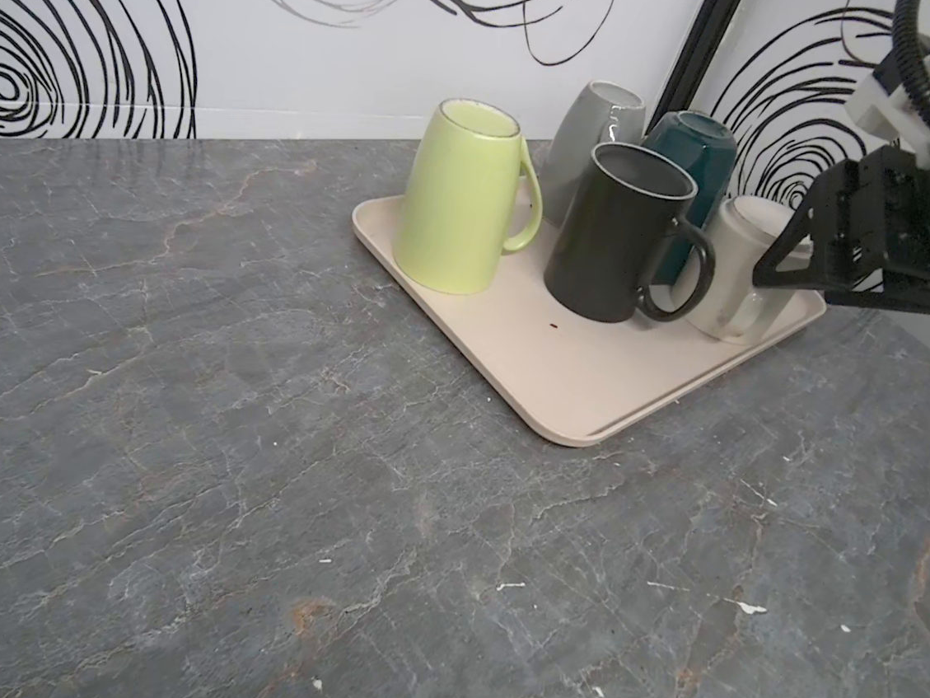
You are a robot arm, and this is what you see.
**If you slide a sheet of paper down over the printed photo from its top edge, which of the white mug at (736, 311) or the black mug at (637, 191) gets hidden first?**
the black mug

**To find the white mug at (736, 311) in a copy of this photo flipped top-to-bottom, should you look on the left or right?**
right

**Which way should the black mug at (637, 191) slide to reach the nearer side edge of the photo, left or right?**
right

**A curtain is lowered over the photo from its top edge. Which of the black mug at (637, 191) or the white mug at (736, 311) gets covered first?**
the black mug

